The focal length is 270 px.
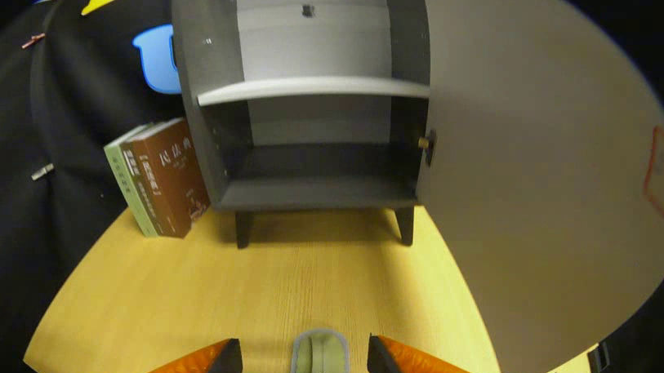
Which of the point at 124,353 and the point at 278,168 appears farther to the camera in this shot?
the point at 278,168

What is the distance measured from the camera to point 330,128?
686 millimetres

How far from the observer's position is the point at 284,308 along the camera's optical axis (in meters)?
0.362

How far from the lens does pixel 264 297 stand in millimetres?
380

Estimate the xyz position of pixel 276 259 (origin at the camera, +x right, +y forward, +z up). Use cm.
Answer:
(-10.1, 46.3, -15.1)

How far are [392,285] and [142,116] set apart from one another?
78.9cm

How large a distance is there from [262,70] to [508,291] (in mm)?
652

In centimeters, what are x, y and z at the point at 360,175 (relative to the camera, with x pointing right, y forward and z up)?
(5.5, 51.6, 2.6)

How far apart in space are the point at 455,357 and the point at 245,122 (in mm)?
686

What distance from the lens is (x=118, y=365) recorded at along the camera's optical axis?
221 mm

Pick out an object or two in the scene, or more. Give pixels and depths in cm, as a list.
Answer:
- small knob (425, 142): 37.9 cm
- bare grey floor (317, 189): 46.1 cm
- wooden table (144, 295): 36.8 cm
- grey cabinet (202, 73): 34.7 cm

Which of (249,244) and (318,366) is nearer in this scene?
(318,366)

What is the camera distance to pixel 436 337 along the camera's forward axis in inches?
11.92

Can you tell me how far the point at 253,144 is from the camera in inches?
27.61

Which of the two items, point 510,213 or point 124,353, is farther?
point 124,353

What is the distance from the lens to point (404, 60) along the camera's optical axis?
0.481 meters

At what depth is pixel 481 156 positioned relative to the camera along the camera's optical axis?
0.248 meters

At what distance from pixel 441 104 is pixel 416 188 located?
6.84 inches
